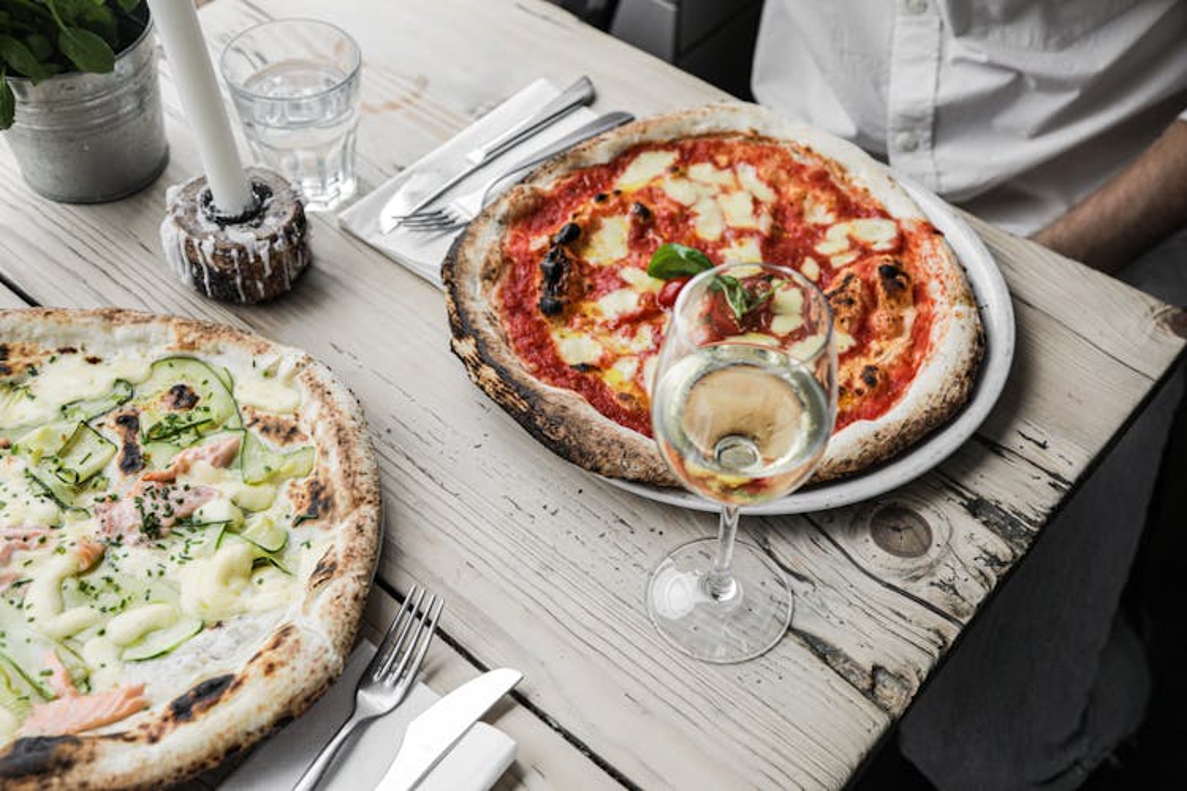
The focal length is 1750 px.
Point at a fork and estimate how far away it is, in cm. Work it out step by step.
Position in the image: (481, 193)
Endpoints: (409, 230), (629, 113)
Span in pixels = sqrt((629 - 409)**2 + (230 - 113)**2) = 249 px
Real span ~ 15.4 cm
Depth = focal length * real span / span in pixels = 1750 * 15.4 / 249 = 108.2 cm
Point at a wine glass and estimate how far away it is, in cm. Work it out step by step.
Position in the image: (739, 445)
Endpoints: (711, 660), (762, 264)
Span in pixels = sqrt((762 - 711)**2 + (660 - 264)**2) = 399 px
Real span ~ 18.3 cm
Depth = focal length * real span / span in pixels = 1750 * 18.3 / 399 = 80.3 cm
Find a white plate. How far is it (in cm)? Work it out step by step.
Position in the image: (942, 437)
Endpoints: (781, 513), (1005, 288)
Span in pixels = sqrt((1005 - 781)**2 + (513 - 288)**2) = 317 px
Real span ~ 17.7 cm
Depth = focal length * real span / span in pixels = 1750 * 17.7 / 317 = 97.7 cm
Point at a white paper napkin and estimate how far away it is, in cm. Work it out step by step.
Position in the image: (443, 168)
Endpoints: (371, 244), (561, 89)
Span in pixels = sqrt((561 - 371)**2 + (244 - 89)**2) = 245 px
Real span ~ 15.6 cm
Depth = focal length * real span / span in pixels = 1750 * 15.6 / 245 = 111.4 cm
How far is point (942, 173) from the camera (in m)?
1.28
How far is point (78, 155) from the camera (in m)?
1.06
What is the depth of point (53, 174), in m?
1.07
